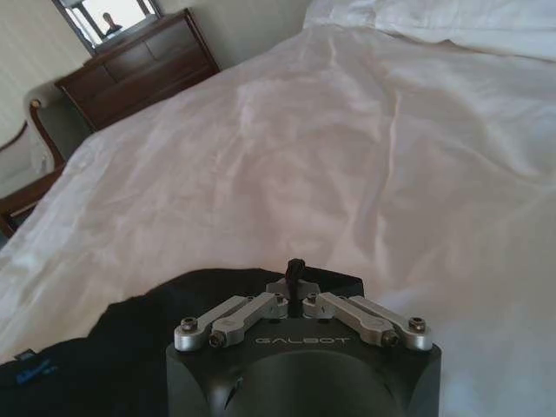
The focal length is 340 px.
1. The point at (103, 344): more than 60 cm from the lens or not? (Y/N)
N
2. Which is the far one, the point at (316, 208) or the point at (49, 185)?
point at (49, 185)
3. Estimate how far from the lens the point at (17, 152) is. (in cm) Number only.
312.2
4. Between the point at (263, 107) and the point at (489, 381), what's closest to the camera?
point at (489, 381)
